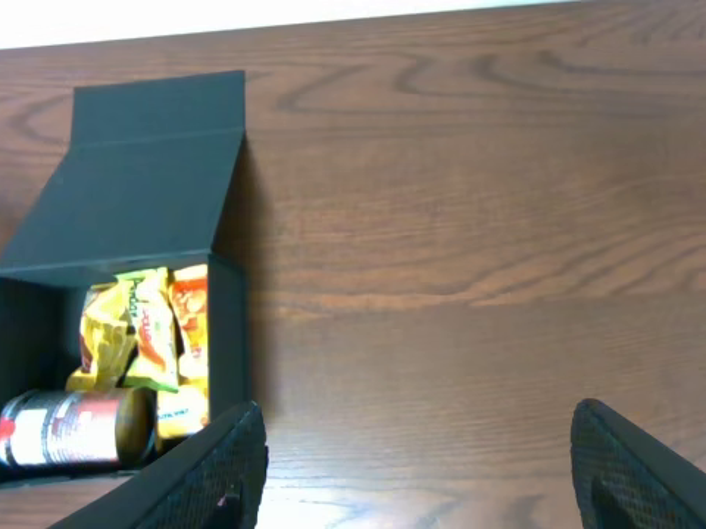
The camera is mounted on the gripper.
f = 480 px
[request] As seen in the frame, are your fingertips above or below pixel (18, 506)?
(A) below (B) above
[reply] B
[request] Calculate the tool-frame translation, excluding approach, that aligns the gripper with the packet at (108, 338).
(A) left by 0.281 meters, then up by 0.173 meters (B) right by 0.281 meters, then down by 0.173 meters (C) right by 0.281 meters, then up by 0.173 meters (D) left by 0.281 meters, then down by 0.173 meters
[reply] D
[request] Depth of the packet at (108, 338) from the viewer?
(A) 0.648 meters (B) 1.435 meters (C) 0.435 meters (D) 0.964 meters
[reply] C
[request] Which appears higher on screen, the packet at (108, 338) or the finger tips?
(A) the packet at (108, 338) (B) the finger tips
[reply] A
